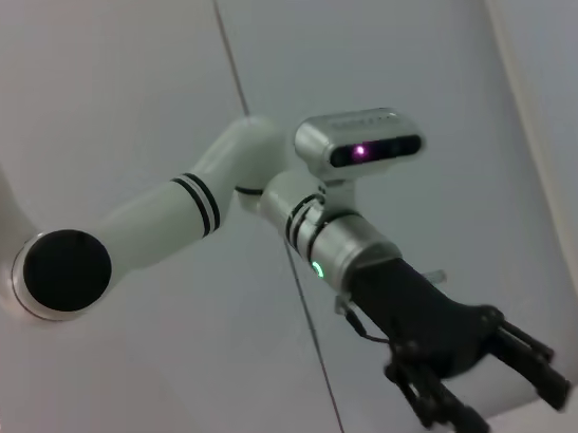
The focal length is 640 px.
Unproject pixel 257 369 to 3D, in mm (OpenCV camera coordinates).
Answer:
(-40, 195, 819)

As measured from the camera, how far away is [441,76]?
88.3 centimetres

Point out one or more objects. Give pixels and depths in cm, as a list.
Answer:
- pale wall [432, 42]: 88.1 cm

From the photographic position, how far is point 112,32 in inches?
31.76

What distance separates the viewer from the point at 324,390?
837mm

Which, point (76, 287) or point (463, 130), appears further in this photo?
point (463, 130)

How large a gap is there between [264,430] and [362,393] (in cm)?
13.7

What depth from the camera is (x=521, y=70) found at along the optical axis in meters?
0.869

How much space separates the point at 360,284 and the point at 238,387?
0.363 m

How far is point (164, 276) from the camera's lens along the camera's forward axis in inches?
31.62

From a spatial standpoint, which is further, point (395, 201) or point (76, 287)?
point (395, 201)

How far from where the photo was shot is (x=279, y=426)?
2.691 feet

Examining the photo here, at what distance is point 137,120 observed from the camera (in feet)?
2.653

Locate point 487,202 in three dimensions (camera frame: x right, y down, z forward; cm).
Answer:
(27.9, -2.0, 89.6)

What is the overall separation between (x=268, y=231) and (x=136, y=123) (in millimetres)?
215

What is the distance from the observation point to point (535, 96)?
2.839ft

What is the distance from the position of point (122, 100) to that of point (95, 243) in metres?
0.359
